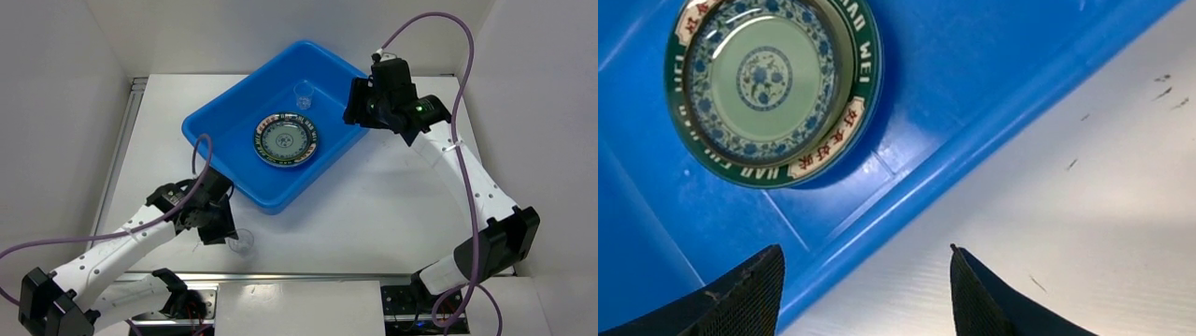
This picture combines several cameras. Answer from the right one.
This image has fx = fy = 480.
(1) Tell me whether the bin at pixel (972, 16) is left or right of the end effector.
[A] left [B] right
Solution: [B]
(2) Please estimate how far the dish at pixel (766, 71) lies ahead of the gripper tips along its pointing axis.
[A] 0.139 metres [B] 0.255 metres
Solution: [B]
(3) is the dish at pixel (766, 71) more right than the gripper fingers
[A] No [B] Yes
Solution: [A]
